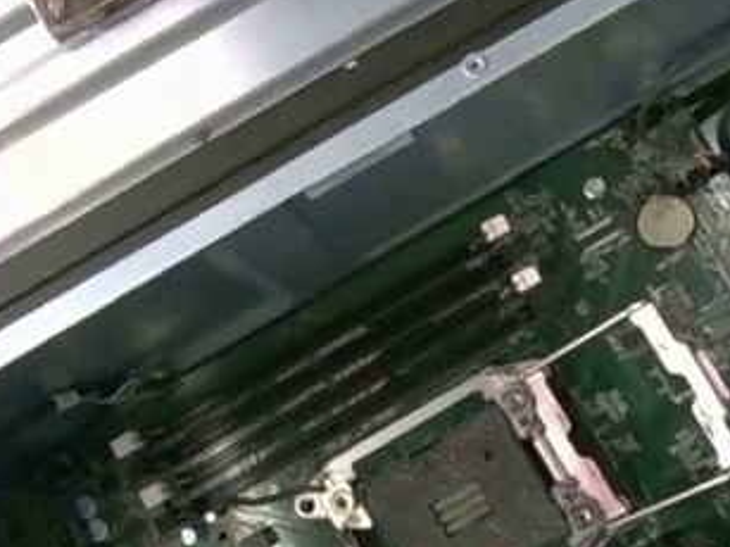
Prompt: between point (193, 91) and point (659, 467) which is further from camera
Response: point (193, 91)

Prompt: Depth ordering question: point (22, 450) in front of point (86, 129) relative to the camera?
Response: Yes.

Prompt: Please estimate how far point (110, 493) lies from point (193, 91). [inches] No need to be exact.
Response: 6

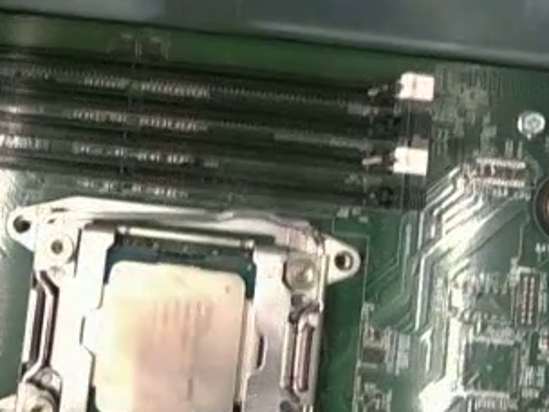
Prompt: Please estimate how far the cpu cover at (307, 282) lies from point (33, 194). [inches] No need to be exact.
Response: 3

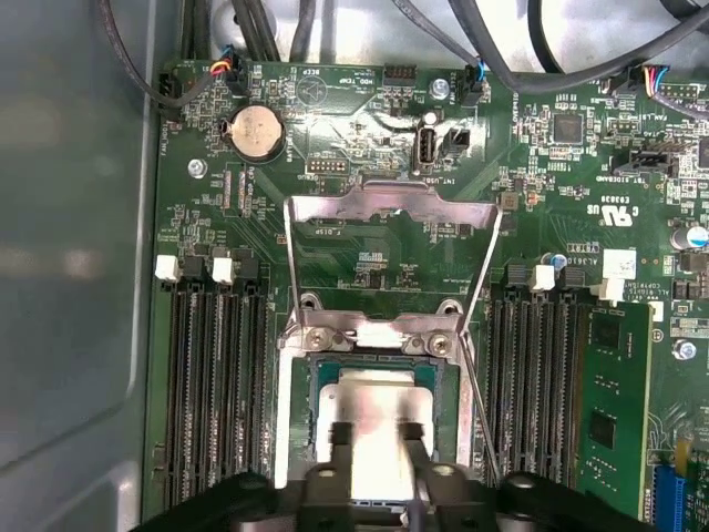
Prompt: Please estimate how far the cpu at (376, 390) lies from point (637, 390). [inches] No need to be exact.
Response: 3

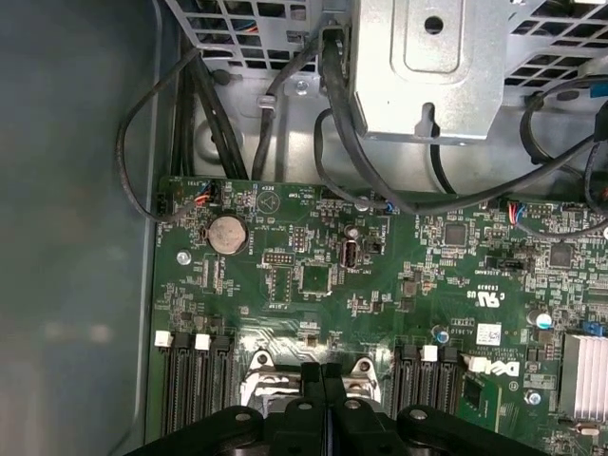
Prompt: Please estimate how far the silvery drive cage at (427, 66) lies from point (26, 122). [inches] No need to be exact.
Response: 5

